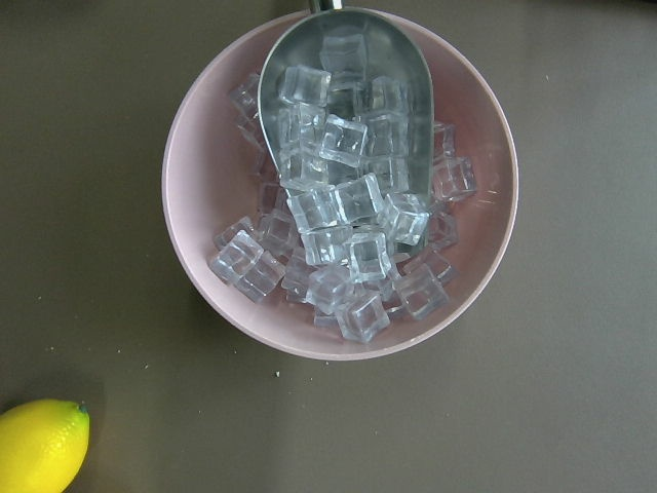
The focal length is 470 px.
- pixel (302, 335) vs pixel (453, 364), which is further away
- Pixel (453, 364) lies farther out.
- Please estimate how far pixel (365, 422) lies from pixel (636, 248). In cm, please.
- 24.6 centimetres
- Camera distance of pixel (461, 315) in cm?
- Around 36.1 centimetres.
- In this image, which is closer: pixel (395, 46) or pixel (365, 422)?
- That would be pixel (395, 46).
- What is the distance between pixel (395, 46) and pixel (302, 335), measured point to point in cm?
- Approximately 17.5 centimetres.
